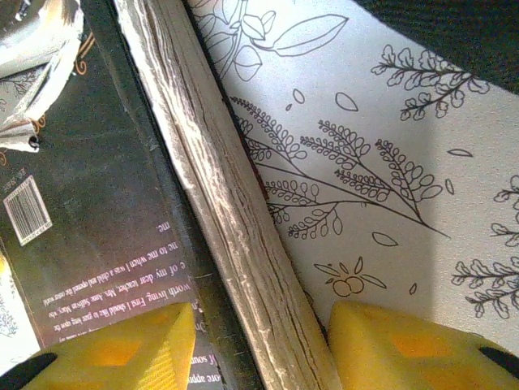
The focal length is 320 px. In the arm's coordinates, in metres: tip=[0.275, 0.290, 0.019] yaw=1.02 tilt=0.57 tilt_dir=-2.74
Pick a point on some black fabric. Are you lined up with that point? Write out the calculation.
Black fabric: pixel (473, 32)
Where the gripper would land: (265, 315)
Error right in the picture ≈ 0.048 m
Error up in the picture ≈ 0.072 m
Picture right, in the arm's axes = (cos(yaw), sin(yaw)) = (cos(1.02), sin(1.02)) = (0.523, 0.852)
Picture up, in the arm's axes = (-sin(yaw), cos(yaw)) = (-0.852, 0.523)
Move = error right × picture right + error up × picture up = 0.048 × (0.523, 0.852) + 0.072 × (-0.852, 0.523) = (-0.036, 0.079) m
New position = tip + move = (0.275, 0.290) + (-0.036, 0.079) = (0.239, 0.369) m
Distance to move = √((-0.036)² + 0.079²) = 0.087 m
Lined up (within 0.02 m)? 0.087 ≥ 0.02, so no
